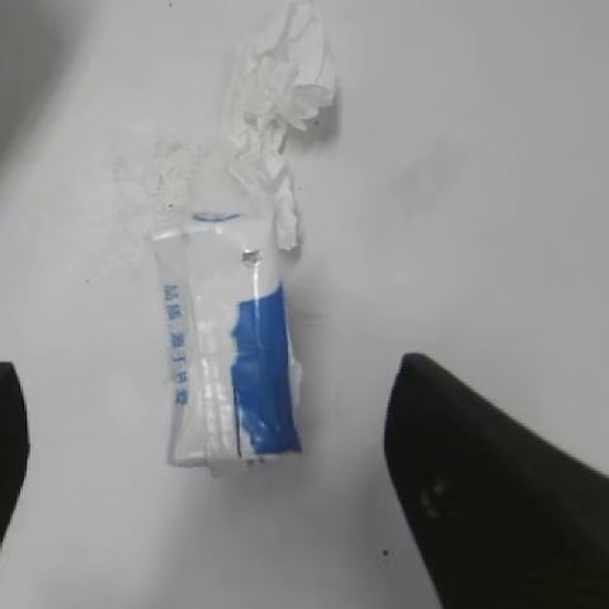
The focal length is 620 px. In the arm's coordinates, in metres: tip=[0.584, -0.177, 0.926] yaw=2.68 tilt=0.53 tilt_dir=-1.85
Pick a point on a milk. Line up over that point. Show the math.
Milk: at (226, 368)
Where the gripper would land: (223, 394)
Offset right in the picture ≈ 0.001 m
Offset up in the picture ≈ 0.006 m
Picture right, in the arm's axes = (cos(yaw), sin(yaw)) = (cos(2.68), sin(2.68)) = (-0.895, 0.445)
Picture up, in the arm's axes = (-sin(yaw), cos(yaw)) = (-0.445, -0.895)
Move = offset right × picture right + offset up × picture up = 0.001 × (-0.895, 0.445) + 0.006 × (-0.445, -0.895) = (-0.004, -0.005) m
Target = tip + move = (0.584, -0.177) + (-0.004, -0.005) = (0.580, -0.182) m
Distance to move = √((-0.004)² + (-0.005)²) = 0.006 m
Lined up already (within 0.02 m)? 0.006 < 0.02, so yes
